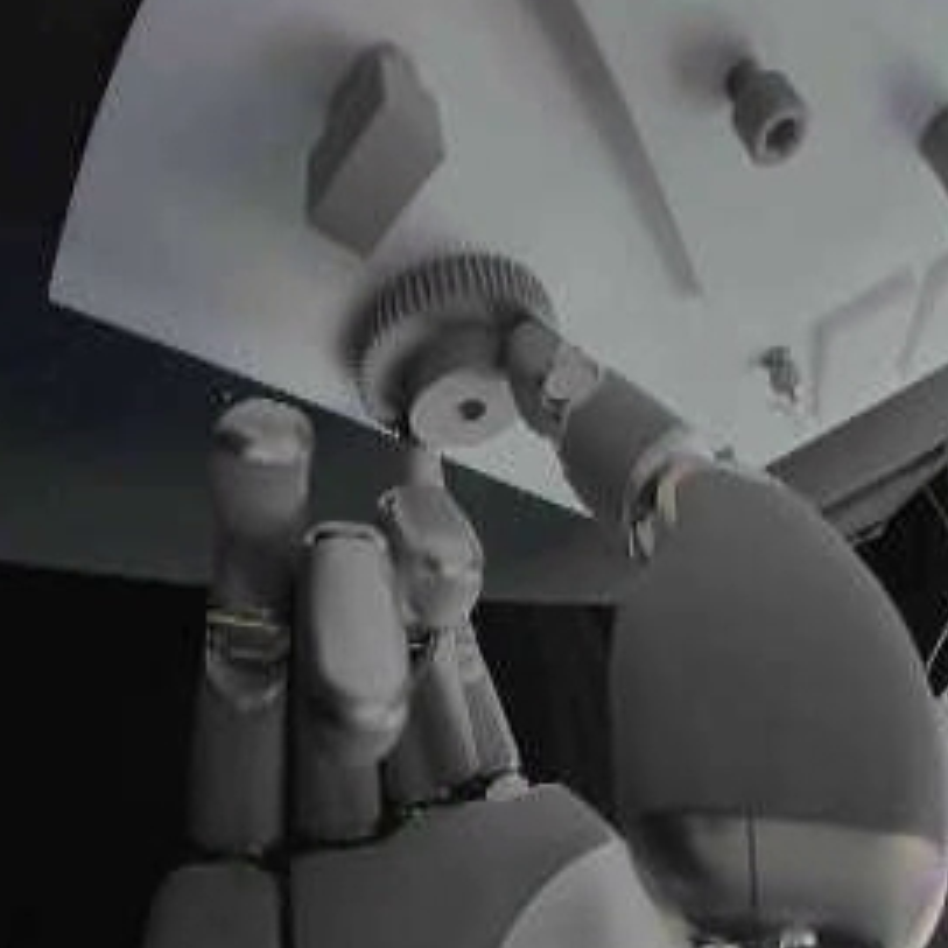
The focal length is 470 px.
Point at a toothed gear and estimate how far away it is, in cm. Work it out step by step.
Location: (439, 295)
Edges: (358, 377), (521, 267)
Size in the image = sqrt((521 - 358)**2 + (377 - 267)**2) = 197 px
Actual size ~ 4.8 cm
Distance from the camera = focal length * actual size / size in the image = 470 * 4.8 / 197 = 11.5 cm
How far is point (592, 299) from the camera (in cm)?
14.0
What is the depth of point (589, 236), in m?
0.12
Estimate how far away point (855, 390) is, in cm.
25.3
